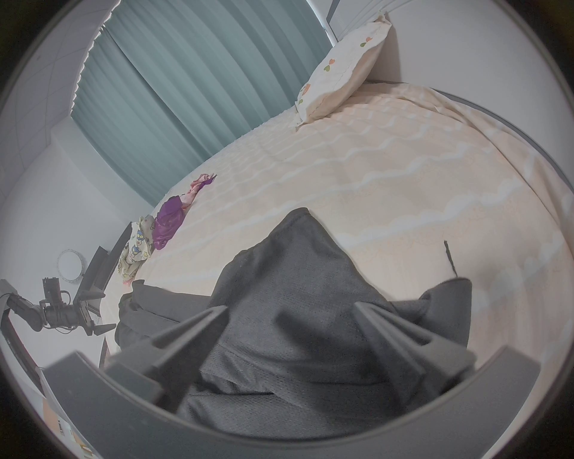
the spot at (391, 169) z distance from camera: 0.157 m
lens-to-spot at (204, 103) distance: 1.076 m
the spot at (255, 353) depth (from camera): 0.093 m
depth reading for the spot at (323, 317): 0.098 m
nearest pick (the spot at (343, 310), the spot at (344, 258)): the spot at (343, 310)
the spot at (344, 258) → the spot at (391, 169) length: 0.130 m
